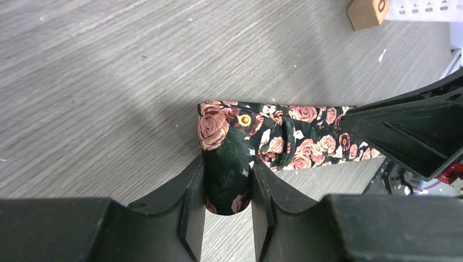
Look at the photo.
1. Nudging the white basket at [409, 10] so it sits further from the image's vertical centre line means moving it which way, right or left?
right
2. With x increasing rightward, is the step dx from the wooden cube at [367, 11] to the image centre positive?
no
